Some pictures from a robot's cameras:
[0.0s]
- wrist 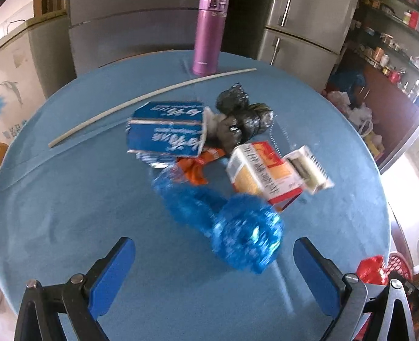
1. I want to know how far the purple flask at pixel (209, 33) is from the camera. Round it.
Approximately 34 cm.
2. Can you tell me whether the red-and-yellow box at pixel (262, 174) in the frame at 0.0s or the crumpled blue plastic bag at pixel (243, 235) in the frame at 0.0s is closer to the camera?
The crumpled blue plastic bag is in front.
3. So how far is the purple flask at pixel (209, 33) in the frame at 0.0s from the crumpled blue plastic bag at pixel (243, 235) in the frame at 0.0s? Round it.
Just about 41 cm.
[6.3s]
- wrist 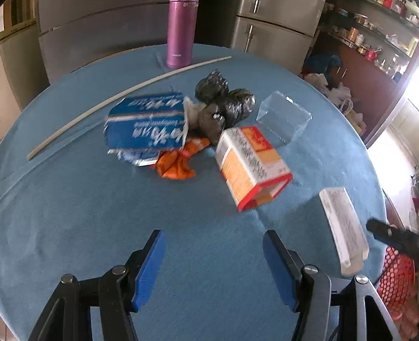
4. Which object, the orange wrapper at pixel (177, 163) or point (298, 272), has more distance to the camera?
The orange wrapper at pixel (177, 163) is farther.
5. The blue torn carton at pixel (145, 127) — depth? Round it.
That's 18 cm.
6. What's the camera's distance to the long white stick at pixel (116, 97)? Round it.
It's about 30 cm away.
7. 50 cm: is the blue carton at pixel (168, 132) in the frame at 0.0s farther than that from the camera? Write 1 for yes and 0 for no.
0
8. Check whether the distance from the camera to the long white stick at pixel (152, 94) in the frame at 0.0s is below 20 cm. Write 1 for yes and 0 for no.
0
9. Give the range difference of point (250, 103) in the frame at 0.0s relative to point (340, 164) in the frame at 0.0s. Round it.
7 cm more distance.
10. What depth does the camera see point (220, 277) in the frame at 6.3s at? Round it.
About 16 cm from the camera.
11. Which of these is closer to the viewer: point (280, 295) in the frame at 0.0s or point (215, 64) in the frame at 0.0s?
Closer: point (280, 295) in the frame at 0.0s
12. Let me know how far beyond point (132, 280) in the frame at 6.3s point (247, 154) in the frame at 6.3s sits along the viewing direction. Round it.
Estimated 13 cm.
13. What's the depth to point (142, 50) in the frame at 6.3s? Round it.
It's roughly 49 cm from the lens.
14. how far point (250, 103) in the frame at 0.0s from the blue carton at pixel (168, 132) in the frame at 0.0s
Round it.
Close to 24 cm.
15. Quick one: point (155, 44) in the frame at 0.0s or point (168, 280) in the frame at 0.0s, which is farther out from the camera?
Farther: point (155, 44) in the frame at 0.0s
